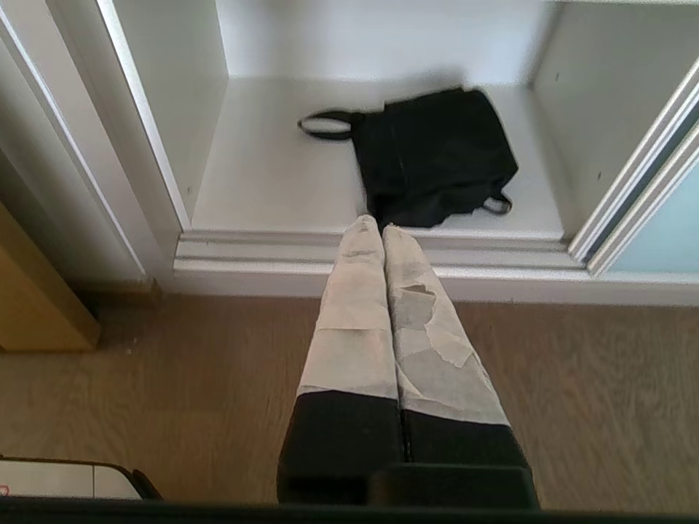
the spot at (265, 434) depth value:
70.2 centimetres
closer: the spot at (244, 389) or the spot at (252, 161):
the spot at (244, 389)
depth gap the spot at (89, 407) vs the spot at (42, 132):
18.2 centimetres
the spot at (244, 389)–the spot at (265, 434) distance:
8.0 centimetres
